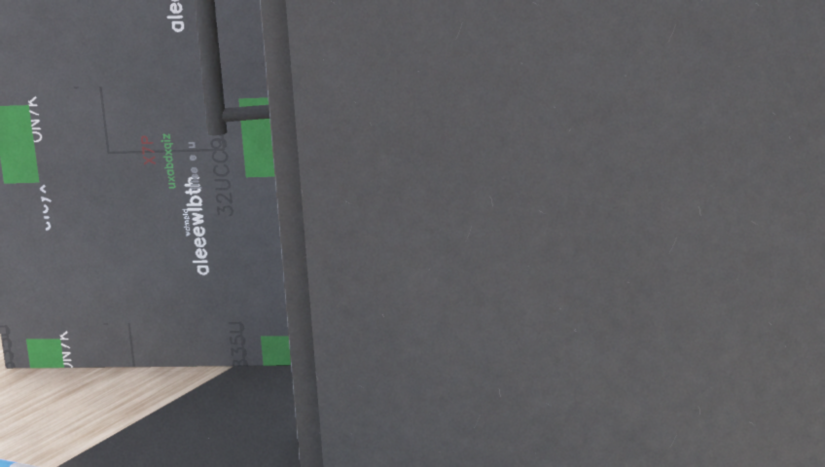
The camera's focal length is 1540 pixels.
Tell me the distance from the viewpoint to the surface at (43, 274). Answer: 1046mm.
Can you measure the surface at (689, 458) to the surface at (43, 274)? Answer: 514mm.
Length of the straight line joining the surface at (781, 236) and the surface at (419, 35)? Answer: 182mm.
Report the point-to-point distance between the surface at (319, 325) and the surface at (730, 325). Answer: 199mm.
How far into the scene is the surface at (781, 236), counting from the camera? Answer: 659mm.
What's the camera's distance to the surface at (509, 43)? Answer: 674mm.
